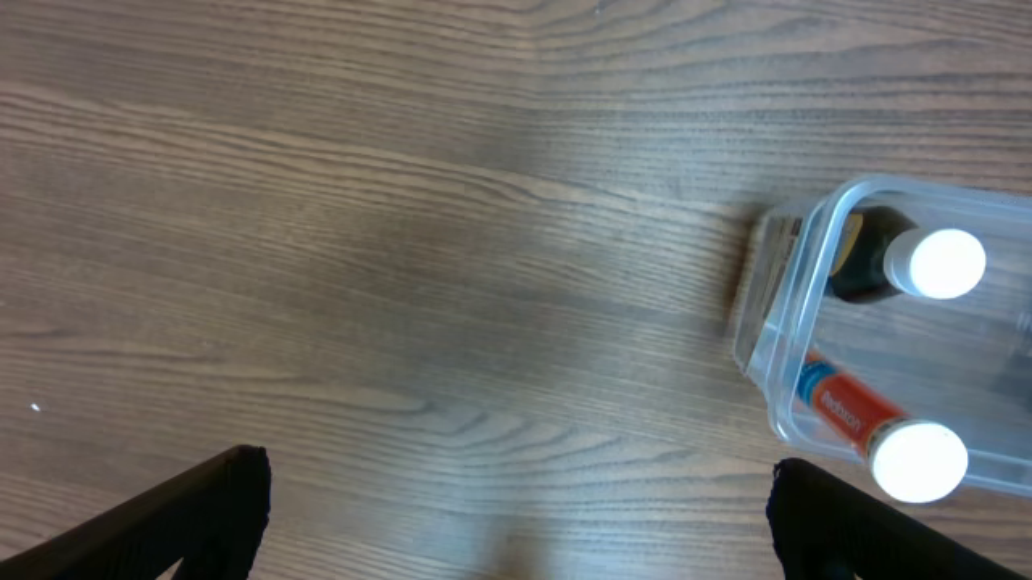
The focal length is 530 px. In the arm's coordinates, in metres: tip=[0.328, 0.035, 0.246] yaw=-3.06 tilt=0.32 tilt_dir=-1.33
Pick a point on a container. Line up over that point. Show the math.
Container: at (937, 352)
Going straight down, the gripper lands at: (536, 289)
Gap right in the image ≈ 0.262 m
Gap up in the image ≈ -0.036 m
Image right, in the arm's axes = (cos(yaw), sin(yaw)) = (cos(-3.06), sin(-3.06)) = (-0.997, -0.082)
Image up, in the arm's axes = (-sin(yaw), cos(yaw)) = (0.082, -0.997)
Move = gap right * image right + gap up * image up = 0.262 * (-0.997, -0.082) + (-0.036) * (0.082, -0.997) = (-0.264, 0.014) m
New position = tip + move = (0.328, 0.035) + (-0.264, 0.014) = (0.064, 0.049) m
Length of the move = sqrt((-0.264)^2 + 0.014^2) = 0.264 m
Lined up to begin with (within 0.02 m)? 0.264 >= 0.02, so no
